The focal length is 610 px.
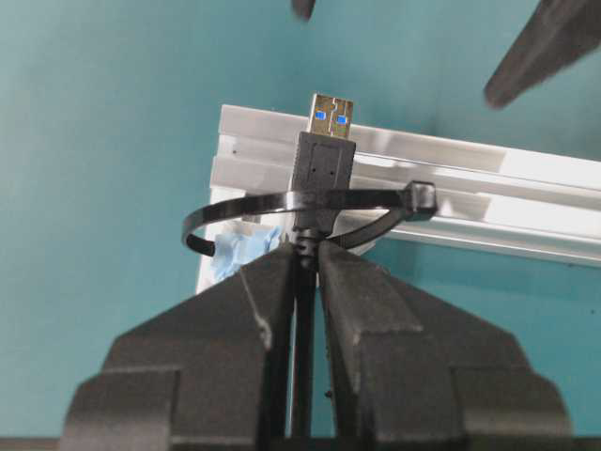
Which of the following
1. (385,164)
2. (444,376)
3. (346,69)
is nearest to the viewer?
(444,376)

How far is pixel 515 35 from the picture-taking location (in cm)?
23.6

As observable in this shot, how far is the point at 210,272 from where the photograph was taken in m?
0.17

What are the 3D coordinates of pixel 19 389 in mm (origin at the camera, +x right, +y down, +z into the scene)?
(-85, 48, 186)

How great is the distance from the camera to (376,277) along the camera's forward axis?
116 mm

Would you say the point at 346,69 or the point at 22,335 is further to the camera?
the point at 346,69

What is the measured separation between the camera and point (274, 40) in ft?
0.74

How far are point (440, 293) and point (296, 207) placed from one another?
0.256 feet

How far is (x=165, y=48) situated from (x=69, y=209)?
0.224 ft

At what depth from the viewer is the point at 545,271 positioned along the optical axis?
0.21 meters

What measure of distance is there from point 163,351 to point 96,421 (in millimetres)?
13

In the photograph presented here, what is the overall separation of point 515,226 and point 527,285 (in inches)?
1.24

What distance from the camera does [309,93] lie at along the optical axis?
222mm

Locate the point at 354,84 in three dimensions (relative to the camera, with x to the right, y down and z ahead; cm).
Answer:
(2.1, -5.5, 22.5)

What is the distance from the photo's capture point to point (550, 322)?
20.6 cm

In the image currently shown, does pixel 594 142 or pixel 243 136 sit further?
pixel 594 142

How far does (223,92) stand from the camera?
21.9cm
